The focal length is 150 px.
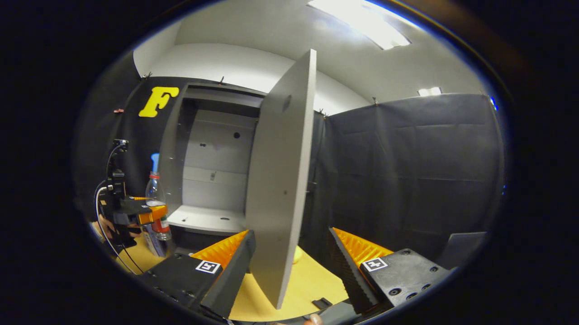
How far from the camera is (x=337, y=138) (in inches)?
45.03

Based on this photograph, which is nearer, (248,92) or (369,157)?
(248,92)

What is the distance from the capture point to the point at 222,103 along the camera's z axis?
53.8 centimetres

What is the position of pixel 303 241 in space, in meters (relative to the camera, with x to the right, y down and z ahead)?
(0.118, 0.789, 1.172)

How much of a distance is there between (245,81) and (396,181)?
1429 mm

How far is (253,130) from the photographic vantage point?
813mm

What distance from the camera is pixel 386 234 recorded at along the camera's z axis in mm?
657

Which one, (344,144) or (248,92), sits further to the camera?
(344,144)

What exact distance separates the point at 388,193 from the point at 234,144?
38.25 inches

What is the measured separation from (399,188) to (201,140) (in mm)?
1173

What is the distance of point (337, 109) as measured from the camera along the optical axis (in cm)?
148.0

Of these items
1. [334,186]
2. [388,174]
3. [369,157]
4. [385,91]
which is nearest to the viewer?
[388,174]

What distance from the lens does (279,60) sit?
118.6 cm

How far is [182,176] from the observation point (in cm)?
61.0

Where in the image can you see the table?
(289,289)

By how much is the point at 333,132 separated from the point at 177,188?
121.6cm

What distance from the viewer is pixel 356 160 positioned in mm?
966

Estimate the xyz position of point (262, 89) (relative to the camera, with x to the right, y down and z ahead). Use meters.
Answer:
(-0.248, -0.763, 1.089)
